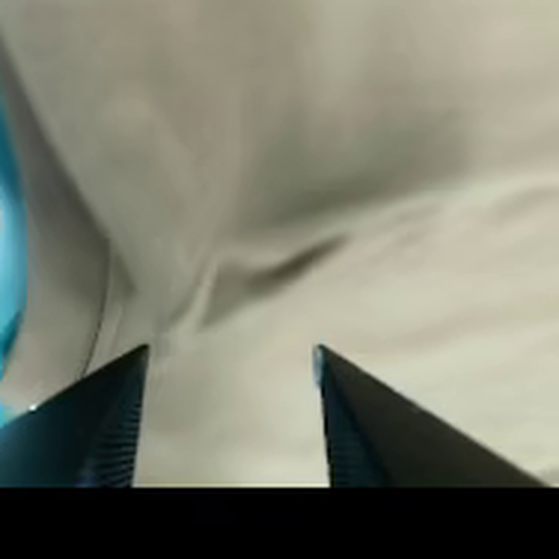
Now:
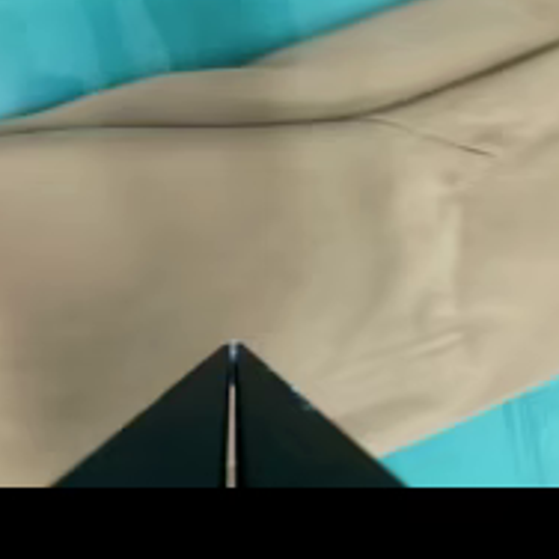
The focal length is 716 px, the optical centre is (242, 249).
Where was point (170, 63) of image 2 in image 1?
out of view
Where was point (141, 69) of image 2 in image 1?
out of view
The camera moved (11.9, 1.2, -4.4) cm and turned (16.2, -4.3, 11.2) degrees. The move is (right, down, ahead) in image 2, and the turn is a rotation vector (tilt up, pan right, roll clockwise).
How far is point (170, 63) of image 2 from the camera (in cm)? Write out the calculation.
Same point in image 1: out of view, so can't triangulate
Depth: about 24.3 cm
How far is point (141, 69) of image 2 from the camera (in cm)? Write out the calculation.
Same point in image 1: out of view, so can't triangulate
Depth: about 24.0 cm
